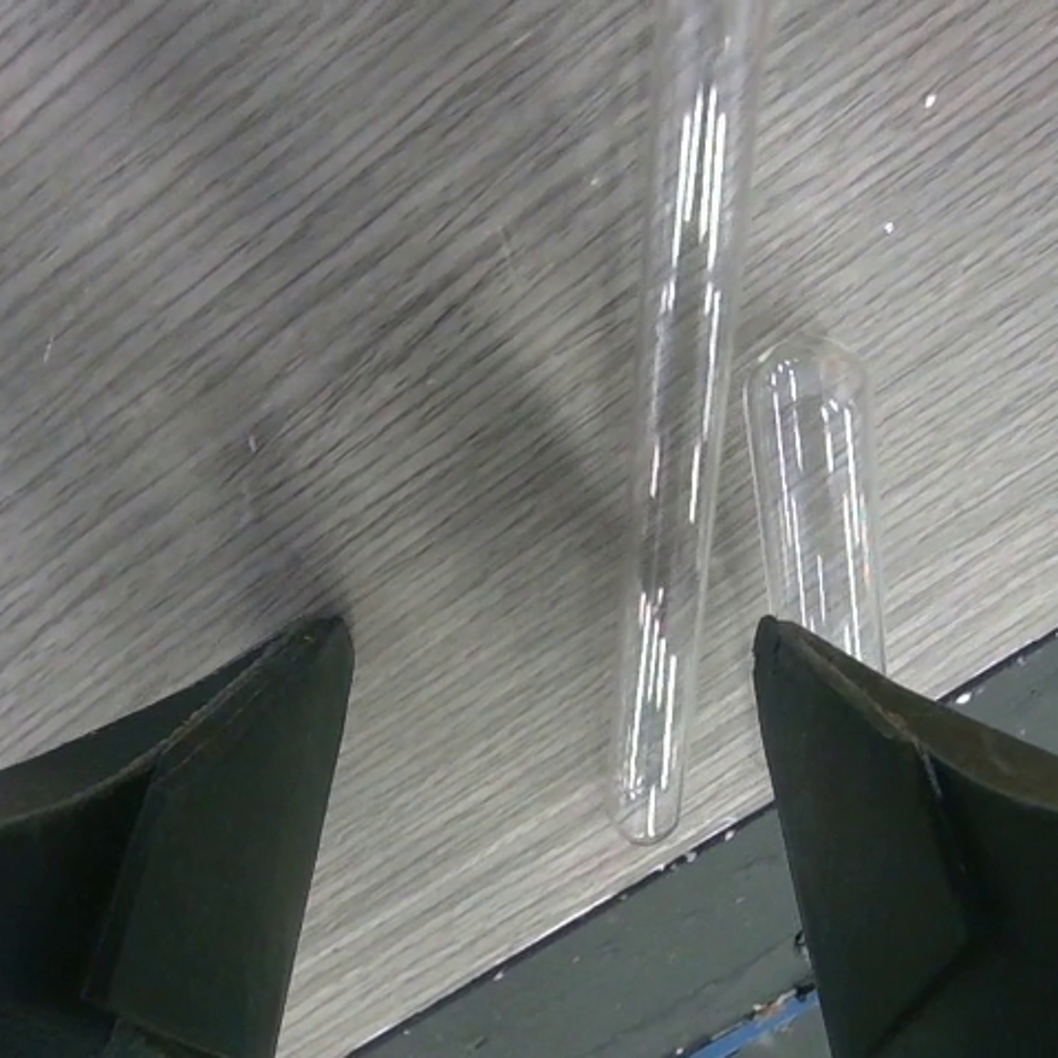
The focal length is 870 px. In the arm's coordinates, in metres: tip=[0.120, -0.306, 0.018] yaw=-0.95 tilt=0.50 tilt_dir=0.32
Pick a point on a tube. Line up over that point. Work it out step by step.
Tube: pixel (706, 78)
Where the gripper would land: (542, 615)
Offset right in the image ~ 0.024 m
Offset up in the image ~ 0.087 m
Image right, in the arm's axes = (cos(yaw), sin(yaw)) = (cos(-0.95), sin(-0.95)) = (0.582, -0.813)
Image up, in the arm's axes = (-sin(yaw), cos(yaw)) = (0.813, 0.582)
Move = offset right * image right + offset up * image up = 0.024 * (0.582, -0.813) + 0.087 * (0.813, 0.582) = (0.085, 0.031) m
Goal = tip + move = (0.120, -0.306) + (0.085, 0.031) = (0.205, -0.275) m
Distance to move = sqrt(0.085**2 + 0.031**2) = 0.090 m
Already lined up (within 0.02 m)? 0.090 >= 0.02, so no
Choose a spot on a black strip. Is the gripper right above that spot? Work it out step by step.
Black strip: pixel (651, 975)
Where the gripper would land: (542, 615)
Offset right in the image ~ 0.027 m
Offset up in the image ~ -0.100 m
Image right, in the arm's axes = (cos(yaw), sin(yaw)) = (cos(-0.95), sin(-0.95)) = (0.582, -0.813)
Image up, in the arm's axes = (-sin(yaw), cos(yaw)) = (0.813, 0.582)
Move = offset right * image right + offset up * image up = 0.027 * (0.582, -0.813) + (-0.100) * (0.813, 0.582) = (-0.066, -0.080) m
Goal = tip + move = (0.120, -0.306) + (-0.066, -0.080) = (0.054, -0.386) m
Distance to move = sqrt((-0.066)**2 + (-0.080)**2) = 0.104 m
Lined up (within 0.02 m)? 0.104 >= 0.02, so no
